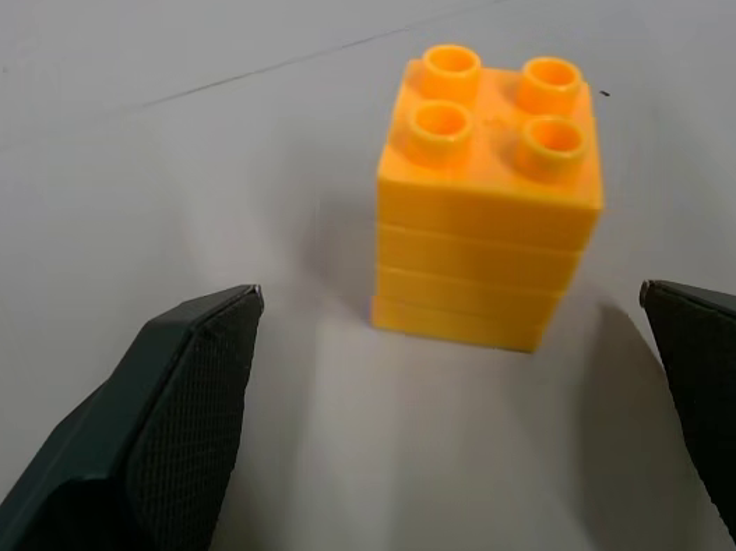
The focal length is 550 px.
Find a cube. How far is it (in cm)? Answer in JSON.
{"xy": [490, 204], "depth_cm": 7.8}
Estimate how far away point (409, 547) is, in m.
0.082
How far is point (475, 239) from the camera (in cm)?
8.3
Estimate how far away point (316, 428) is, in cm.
9.2
